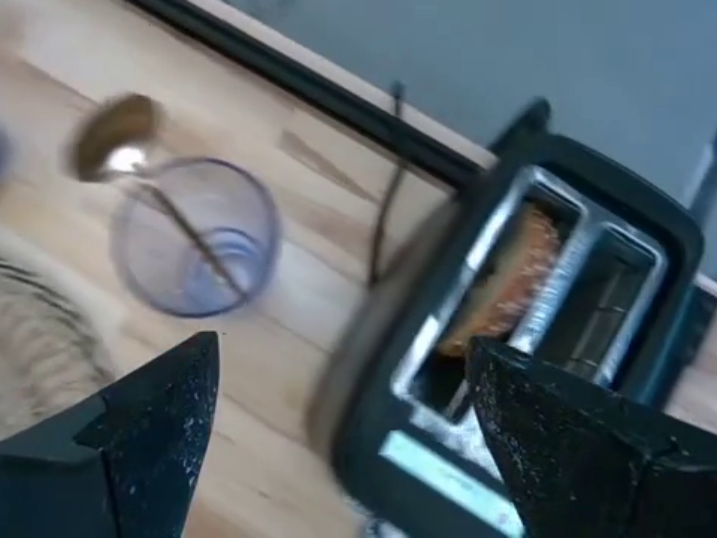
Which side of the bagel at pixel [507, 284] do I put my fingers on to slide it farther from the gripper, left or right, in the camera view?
left

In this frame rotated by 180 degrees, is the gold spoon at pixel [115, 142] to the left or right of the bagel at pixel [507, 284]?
right

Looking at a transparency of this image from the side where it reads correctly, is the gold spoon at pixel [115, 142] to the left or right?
left

